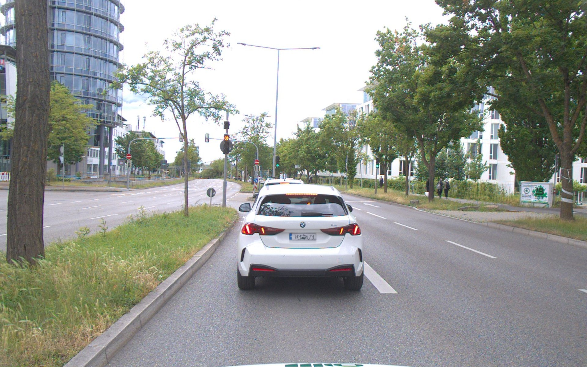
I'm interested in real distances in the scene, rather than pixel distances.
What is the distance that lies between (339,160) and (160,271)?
67.1 metres

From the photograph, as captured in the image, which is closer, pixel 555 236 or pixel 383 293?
pixel 383 293

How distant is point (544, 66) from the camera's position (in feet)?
54.8

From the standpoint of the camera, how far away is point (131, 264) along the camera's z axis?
653cm

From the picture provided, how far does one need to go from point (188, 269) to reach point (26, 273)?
8.71ft

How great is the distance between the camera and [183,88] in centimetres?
1471

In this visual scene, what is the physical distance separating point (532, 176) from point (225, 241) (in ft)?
84.8

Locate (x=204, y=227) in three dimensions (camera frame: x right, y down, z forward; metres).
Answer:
(-2.46, 1.17, 12.90)

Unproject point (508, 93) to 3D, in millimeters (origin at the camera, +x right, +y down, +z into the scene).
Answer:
(7607, -3006, 17871)

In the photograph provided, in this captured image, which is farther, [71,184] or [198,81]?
[71,184]

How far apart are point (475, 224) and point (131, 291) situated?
1515 centimetres

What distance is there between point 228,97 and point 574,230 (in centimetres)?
1095

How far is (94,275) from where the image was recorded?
626cm

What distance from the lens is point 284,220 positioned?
21.2ft

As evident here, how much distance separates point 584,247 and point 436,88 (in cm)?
903

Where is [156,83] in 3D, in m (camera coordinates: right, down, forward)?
(-4.05, -2.64, 14.07)

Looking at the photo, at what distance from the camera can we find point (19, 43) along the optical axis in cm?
615

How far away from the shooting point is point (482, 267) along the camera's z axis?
909cm

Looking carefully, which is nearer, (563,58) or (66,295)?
(66,295)

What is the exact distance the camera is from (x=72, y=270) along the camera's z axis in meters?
6.48

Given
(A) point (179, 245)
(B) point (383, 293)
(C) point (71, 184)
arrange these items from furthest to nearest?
(C) point (71, 184), (A) point (179, 245), (B) point (383, 293)

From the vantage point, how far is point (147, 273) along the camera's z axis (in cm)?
681

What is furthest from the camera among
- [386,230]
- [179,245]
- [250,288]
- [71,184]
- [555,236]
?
[71,184]
